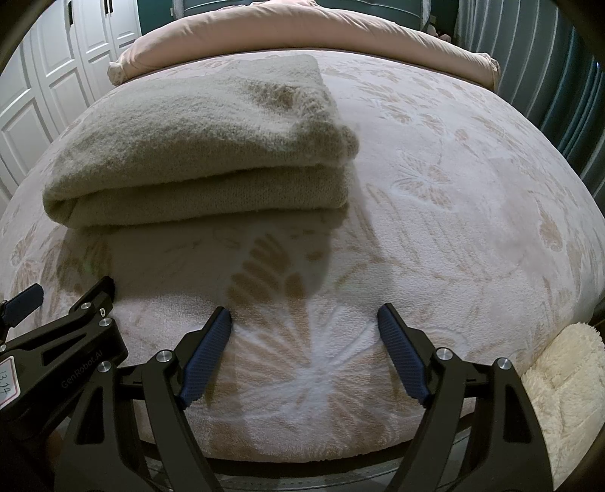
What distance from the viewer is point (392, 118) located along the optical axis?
9.35 inches

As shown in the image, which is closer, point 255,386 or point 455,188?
point 255,386

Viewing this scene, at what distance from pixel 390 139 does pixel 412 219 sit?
10.8 cm

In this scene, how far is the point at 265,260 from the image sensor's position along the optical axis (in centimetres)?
12.3

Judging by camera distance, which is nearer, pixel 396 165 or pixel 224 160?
pixel 224 160

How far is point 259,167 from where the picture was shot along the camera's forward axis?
4.61 inches

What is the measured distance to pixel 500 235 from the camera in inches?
5.48

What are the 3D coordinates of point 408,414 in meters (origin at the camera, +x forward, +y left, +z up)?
(0.085, -0.053, -0.085)

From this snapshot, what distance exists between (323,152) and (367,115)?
187mm

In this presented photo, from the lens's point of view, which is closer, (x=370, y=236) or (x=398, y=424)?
(x=398, y=424)

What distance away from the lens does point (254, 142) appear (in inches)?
3.85

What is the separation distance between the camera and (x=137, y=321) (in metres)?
0.101

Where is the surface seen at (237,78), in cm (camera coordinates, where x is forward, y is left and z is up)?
(14.5, 5.2, 13.3)

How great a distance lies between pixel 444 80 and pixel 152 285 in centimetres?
88.2

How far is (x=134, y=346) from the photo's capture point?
93 millimetres

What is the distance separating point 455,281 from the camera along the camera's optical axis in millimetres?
118

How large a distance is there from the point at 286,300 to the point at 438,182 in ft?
0.515

